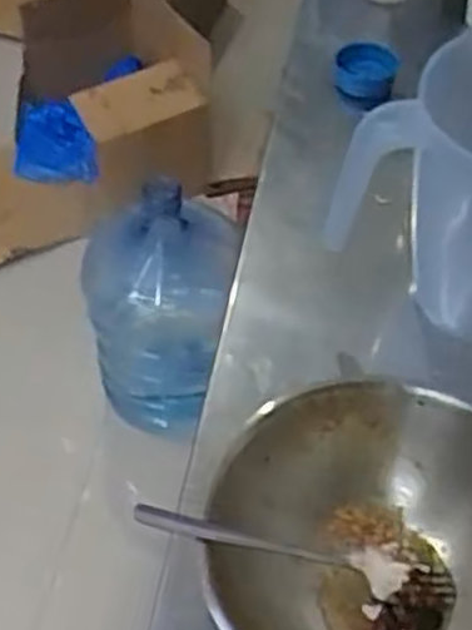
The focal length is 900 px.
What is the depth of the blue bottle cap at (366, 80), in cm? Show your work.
Endpoints: (366, 41), (366, 110)
True span ≈ 6.3 cm
Span in the image = 110 - 41 = 69 px
Distance = focal length × true span / span in the image = 900 × 6.3 / 69 = 82.2 cm
